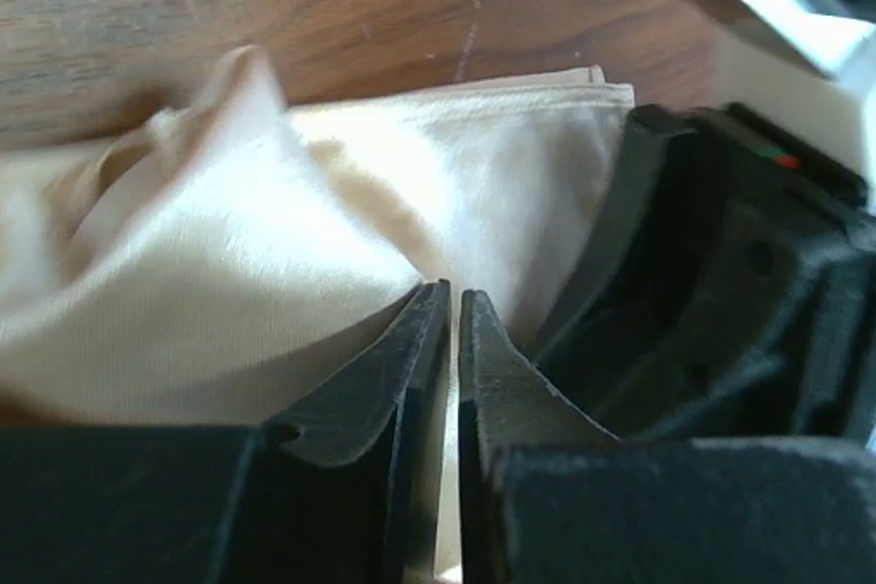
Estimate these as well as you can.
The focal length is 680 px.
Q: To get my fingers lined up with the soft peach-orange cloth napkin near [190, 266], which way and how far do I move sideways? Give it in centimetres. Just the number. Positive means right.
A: -4.5
